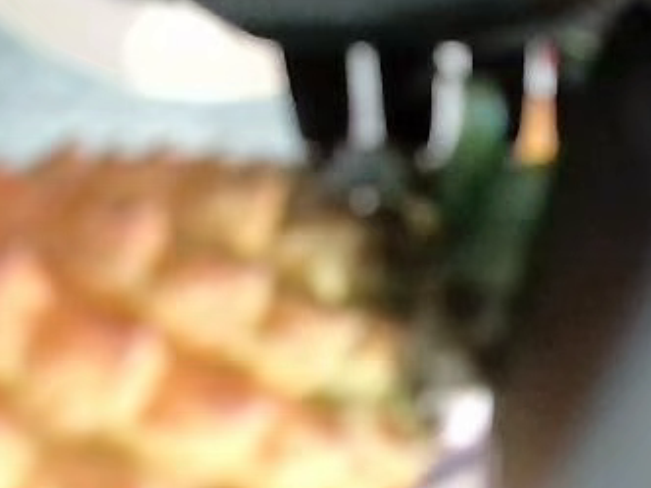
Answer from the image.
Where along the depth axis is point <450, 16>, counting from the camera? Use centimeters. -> 6.5
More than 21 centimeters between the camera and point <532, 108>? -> Nope
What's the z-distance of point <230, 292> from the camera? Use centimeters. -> 8.4
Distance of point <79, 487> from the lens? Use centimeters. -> 7.7
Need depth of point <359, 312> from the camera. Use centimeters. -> 9.1
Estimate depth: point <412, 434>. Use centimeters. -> 9.5
